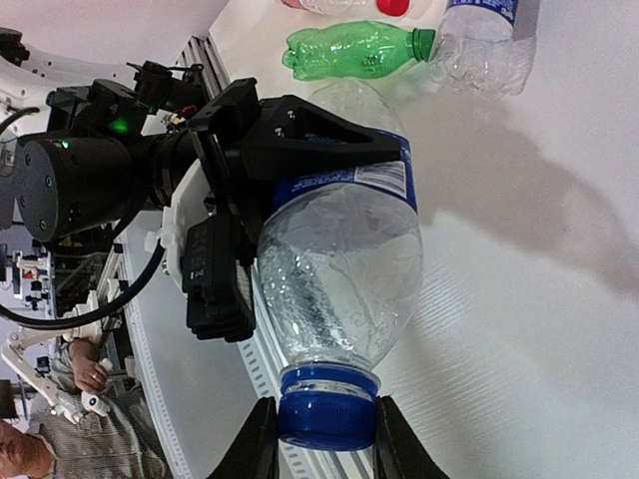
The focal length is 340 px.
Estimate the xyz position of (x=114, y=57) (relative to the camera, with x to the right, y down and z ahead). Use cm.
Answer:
(-46.5, -40.6, 59.4)

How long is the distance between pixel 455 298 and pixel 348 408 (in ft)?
0.670

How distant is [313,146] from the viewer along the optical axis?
15.8cm

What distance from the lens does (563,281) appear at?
20.3 centimetres

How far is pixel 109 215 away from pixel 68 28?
647 millimetres

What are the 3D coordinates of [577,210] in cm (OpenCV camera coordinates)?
(18.6, -2.0, 19.9)

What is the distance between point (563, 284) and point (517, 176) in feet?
0.294

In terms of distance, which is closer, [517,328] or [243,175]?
[243,175]

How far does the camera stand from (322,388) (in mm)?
84

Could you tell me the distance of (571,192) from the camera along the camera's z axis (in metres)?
0.202

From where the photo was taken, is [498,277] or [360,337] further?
[498,277]

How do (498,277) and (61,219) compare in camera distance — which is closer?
(61,219)

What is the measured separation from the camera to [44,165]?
0.131 metres

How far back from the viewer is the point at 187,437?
53.7 centimetres

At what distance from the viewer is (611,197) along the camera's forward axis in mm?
181

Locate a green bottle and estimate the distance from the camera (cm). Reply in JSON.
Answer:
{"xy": [349, 50], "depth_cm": 29.4}

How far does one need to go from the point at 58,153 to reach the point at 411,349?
29.3 centimetres

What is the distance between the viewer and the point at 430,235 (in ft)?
0.907

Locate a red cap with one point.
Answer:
(392,6)
